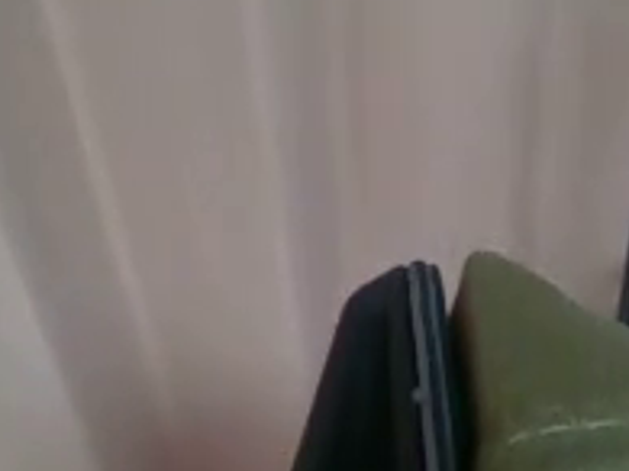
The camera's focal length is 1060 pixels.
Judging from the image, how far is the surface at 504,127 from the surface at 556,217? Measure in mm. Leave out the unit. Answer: 117
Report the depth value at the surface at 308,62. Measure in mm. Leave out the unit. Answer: 707
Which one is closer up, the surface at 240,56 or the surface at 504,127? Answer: surface at 240,56
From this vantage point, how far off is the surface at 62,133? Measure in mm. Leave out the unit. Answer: 672
